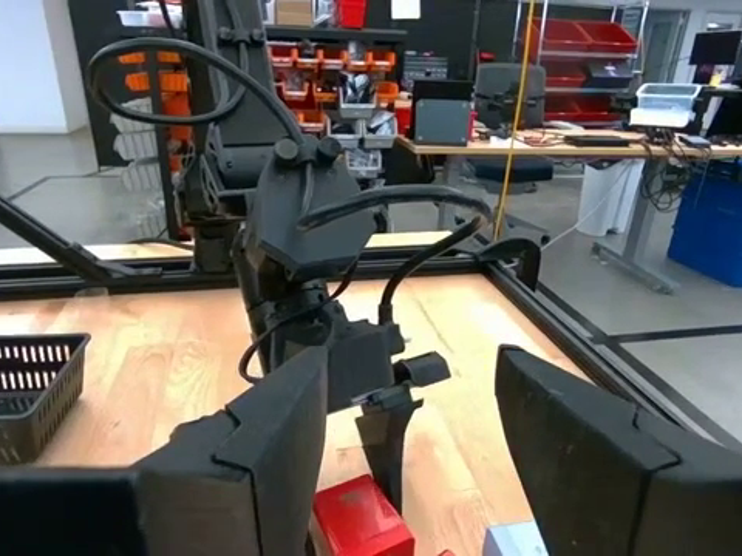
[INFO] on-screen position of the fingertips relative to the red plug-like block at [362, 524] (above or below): above
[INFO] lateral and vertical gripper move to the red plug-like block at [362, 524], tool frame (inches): 0.4 to the left; 6.9 down
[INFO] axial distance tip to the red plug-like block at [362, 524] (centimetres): 12.1
